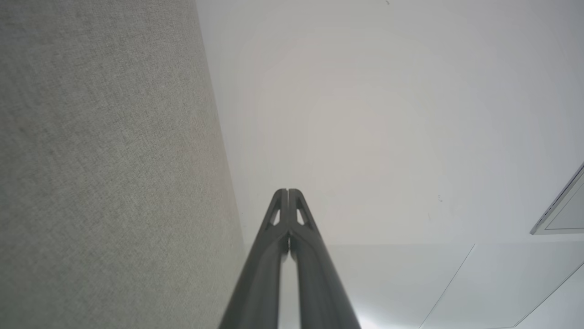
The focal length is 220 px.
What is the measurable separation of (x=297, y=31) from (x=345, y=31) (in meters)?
0.097

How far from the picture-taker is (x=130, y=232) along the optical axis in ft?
0.606

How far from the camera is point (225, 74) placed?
52.3cm

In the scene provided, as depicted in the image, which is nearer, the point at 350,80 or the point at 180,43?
the point at 180,43

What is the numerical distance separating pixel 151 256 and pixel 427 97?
56.3 centimetres

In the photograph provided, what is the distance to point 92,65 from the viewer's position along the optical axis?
0.150m

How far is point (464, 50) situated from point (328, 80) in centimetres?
27.2

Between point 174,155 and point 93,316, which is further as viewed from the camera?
point 174,155

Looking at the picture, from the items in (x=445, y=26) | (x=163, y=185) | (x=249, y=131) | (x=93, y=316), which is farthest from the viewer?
(x=249, y=131)

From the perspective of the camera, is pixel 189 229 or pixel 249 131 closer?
pixel 189 229

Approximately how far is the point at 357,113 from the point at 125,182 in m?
0.474

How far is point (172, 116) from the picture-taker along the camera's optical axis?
0.249 m

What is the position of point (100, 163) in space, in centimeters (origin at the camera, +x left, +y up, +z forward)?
(13.5, -0.4, 15.6)

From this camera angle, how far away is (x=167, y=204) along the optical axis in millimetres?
235

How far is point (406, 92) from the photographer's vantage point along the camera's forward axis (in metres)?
0.490

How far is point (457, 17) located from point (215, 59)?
49.5 cm

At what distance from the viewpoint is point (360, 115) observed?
0.533m

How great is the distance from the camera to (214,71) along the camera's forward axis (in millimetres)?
521

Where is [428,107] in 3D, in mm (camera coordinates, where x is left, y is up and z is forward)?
(-309, 115, 500)

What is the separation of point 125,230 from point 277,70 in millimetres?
427

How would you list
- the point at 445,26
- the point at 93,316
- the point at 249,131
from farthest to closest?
the point at 249,131, the point at 445,26, the point at 93,316

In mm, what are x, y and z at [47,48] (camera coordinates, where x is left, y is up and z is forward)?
(139, 63, 121)

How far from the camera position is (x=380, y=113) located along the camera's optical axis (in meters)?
0.523
